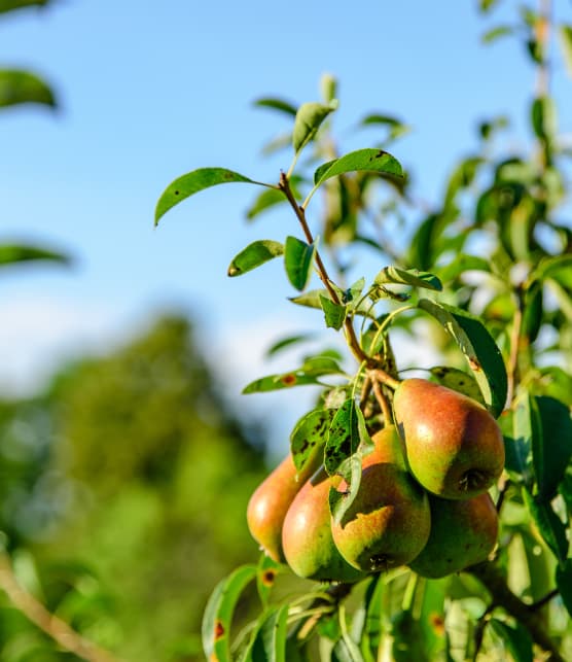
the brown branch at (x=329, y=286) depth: 0.792 metres
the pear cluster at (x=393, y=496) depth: 0.772 metres
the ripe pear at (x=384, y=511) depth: 0.765 metres
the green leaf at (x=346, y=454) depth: 0.782 metres
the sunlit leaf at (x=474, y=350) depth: 0.786 metres
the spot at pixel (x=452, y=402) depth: 0.776 metres
